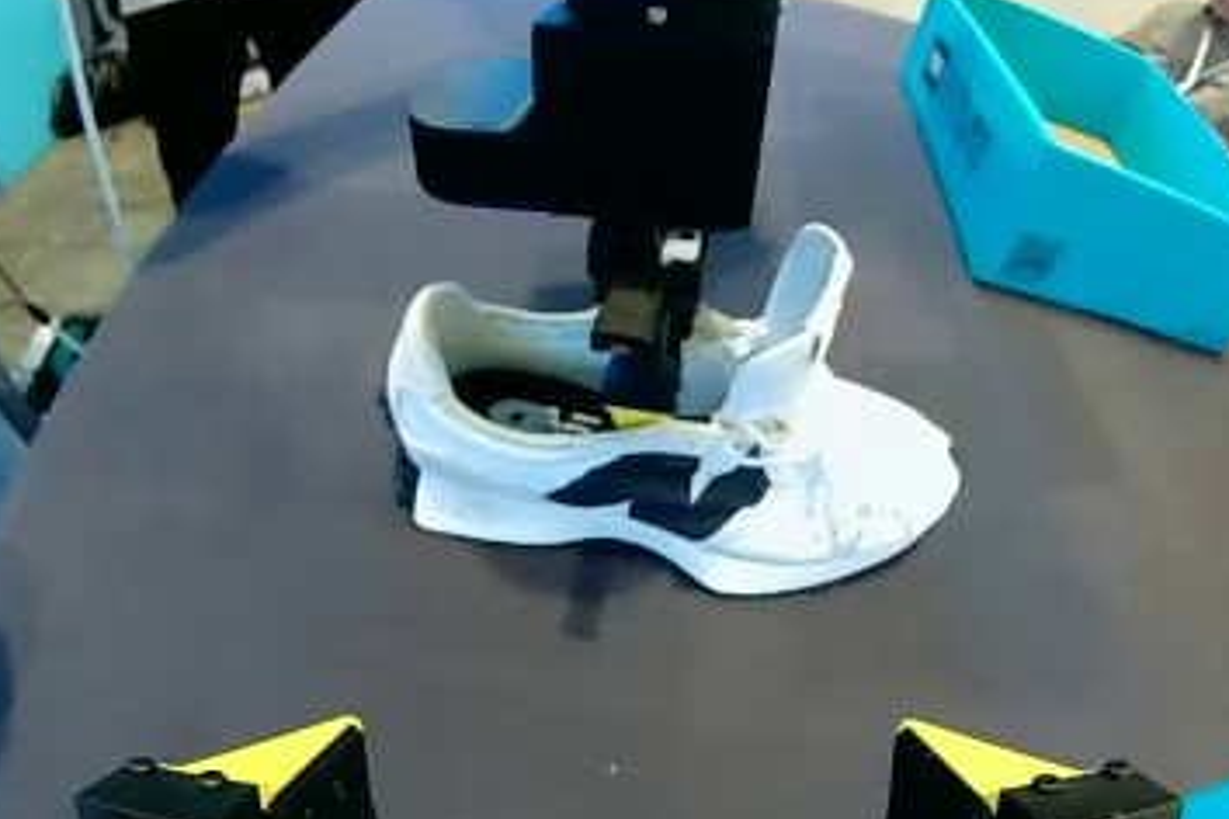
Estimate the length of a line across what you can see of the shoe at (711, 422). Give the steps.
Physical size ≈ 23.8 cm
Edges: (418, 469), (884, 395)
Apparent size = √((884 - 418)² + (469 - 395)²) = 472 px
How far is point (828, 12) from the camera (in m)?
0.810
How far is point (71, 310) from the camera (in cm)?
138.7
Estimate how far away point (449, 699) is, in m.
0.322
